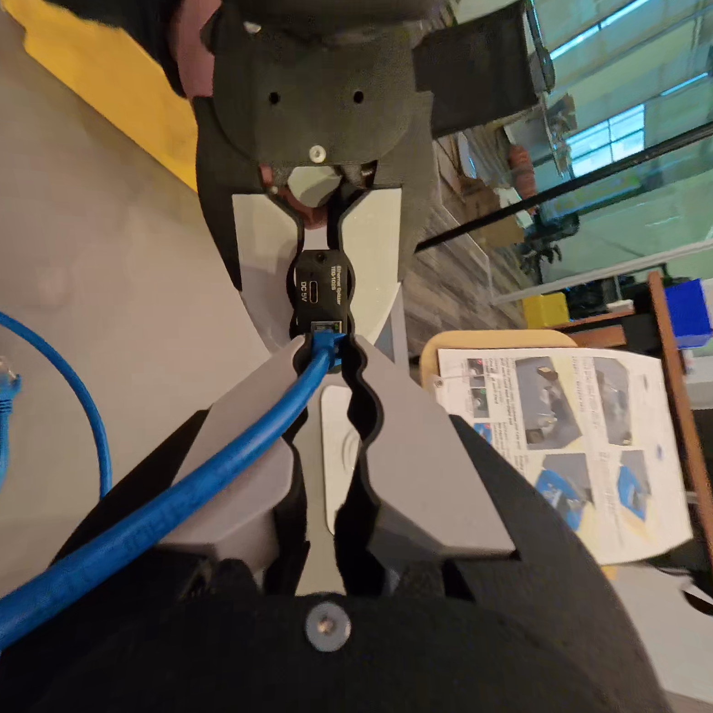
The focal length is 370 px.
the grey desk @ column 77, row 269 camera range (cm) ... 31.7
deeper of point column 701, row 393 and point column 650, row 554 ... point column 701, row 393
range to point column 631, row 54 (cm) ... 548.4
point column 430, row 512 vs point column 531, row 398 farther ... point column 531, row 398
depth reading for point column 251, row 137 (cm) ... 13.8
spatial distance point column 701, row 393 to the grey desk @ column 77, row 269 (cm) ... 468.9
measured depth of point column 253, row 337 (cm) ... 47.2
